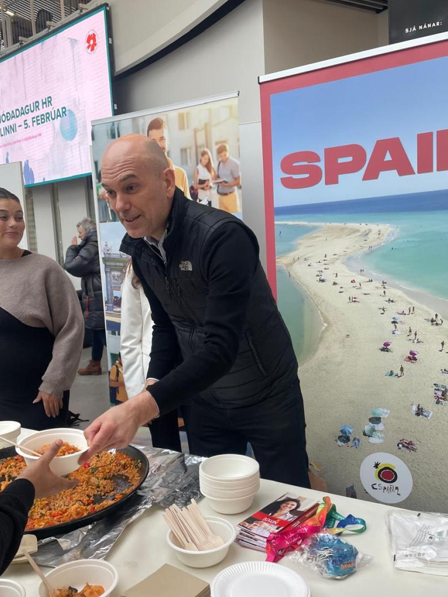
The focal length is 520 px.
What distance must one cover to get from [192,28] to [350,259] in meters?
3.18

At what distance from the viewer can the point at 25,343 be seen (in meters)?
2.27

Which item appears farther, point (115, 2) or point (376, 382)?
point (115, 2)

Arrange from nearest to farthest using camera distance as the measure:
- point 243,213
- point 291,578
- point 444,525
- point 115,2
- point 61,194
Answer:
point 291,578 < point 444,525 < point 243,213 < point 115,2 < point 61,194

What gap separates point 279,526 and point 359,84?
1734 millimetres

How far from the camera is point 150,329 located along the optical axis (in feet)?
9.19

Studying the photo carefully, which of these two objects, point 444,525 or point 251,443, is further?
point 251,443

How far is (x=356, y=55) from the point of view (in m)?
2.10

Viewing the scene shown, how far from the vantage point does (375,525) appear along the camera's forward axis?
116 centimetres

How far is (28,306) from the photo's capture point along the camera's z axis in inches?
88.8

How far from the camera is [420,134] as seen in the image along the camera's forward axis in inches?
79.4

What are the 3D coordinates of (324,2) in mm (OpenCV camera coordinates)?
(810, -2388, 4325)

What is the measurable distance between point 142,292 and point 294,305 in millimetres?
822

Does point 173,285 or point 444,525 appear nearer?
point 444,525

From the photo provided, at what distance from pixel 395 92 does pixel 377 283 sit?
75cm

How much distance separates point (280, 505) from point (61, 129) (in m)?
5.63

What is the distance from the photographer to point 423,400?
2.12 meters

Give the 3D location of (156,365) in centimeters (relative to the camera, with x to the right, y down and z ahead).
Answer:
(-24, 24, 183)

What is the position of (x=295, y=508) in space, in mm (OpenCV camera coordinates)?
(166, 487, 1200)

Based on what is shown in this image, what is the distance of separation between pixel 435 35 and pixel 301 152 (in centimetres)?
65

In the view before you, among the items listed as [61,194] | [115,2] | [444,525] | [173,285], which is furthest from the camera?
[61,194]

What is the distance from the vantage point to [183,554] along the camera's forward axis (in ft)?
3.34

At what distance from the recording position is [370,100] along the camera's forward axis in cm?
211
